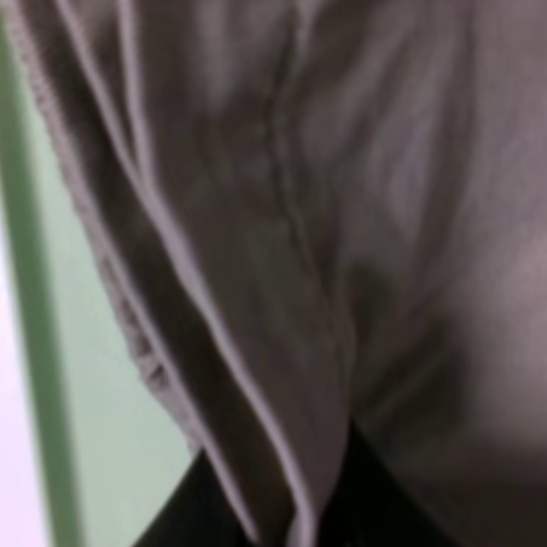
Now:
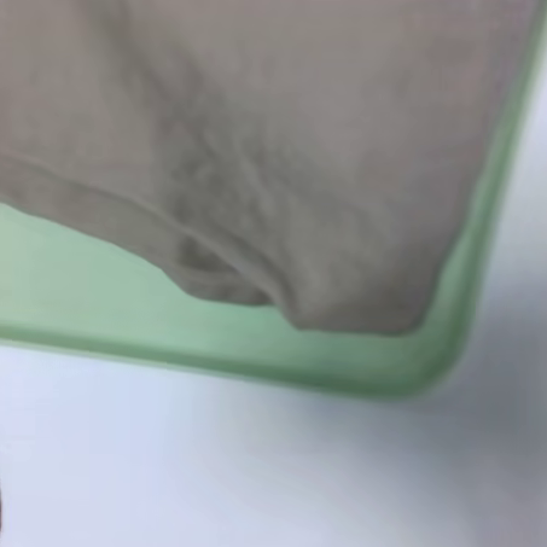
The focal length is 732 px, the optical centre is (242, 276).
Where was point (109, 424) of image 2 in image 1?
out of view
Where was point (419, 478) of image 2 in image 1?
out of view
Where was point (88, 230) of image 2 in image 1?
out of view
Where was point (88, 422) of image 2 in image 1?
out of view
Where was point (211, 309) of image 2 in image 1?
out of view
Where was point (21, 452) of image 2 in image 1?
out of view
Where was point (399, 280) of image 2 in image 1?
out of view
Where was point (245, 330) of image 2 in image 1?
out of view
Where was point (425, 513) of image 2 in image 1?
out of view
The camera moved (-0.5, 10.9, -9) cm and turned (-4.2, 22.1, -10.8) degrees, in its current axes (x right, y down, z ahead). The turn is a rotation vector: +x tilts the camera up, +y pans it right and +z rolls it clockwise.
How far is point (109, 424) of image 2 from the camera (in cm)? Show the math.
Same point in image 1: out of view, so can't triangulate
Depth ~ 33.9 cm
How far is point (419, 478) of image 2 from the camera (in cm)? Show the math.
Same point in image 1: out of view, so can't triangulate
Depth ~ 35.3 cm
